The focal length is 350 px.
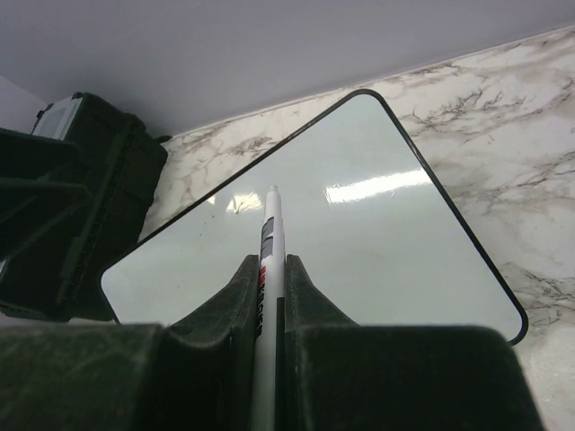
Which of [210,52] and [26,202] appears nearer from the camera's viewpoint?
[26,202]

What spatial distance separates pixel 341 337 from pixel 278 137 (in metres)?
0.65

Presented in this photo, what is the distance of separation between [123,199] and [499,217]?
24.99 inches

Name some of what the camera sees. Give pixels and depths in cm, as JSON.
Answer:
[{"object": "marker", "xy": [268, 260], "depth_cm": 13.1}]

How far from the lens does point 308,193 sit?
38.3 centimetres

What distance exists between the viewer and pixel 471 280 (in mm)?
346

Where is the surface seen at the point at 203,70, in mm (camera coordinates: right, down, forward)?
(-159, -270, 645)

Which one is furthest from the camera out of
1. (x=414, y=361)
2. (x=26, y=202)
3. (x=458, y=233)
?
(x=458, y=233)

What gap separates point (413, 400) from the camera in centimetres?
3.5

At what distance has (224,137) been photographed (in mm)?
740

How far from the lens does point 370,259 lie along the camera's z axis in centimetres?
36.9

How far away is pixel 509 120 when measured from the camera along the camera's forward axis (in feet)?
1.52

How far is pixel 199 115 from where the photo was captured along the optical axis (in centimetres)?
76.9

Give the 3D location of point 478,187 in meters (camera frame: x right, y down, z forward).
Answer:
(0.241, -0.039, 0.448)

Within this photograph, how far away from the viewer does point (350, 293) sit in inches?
14.77

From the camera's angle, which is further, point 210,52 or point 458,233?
point 210,52

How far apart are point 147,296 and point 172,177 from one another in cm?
38.6

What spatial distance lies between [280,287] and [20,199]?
235 mm
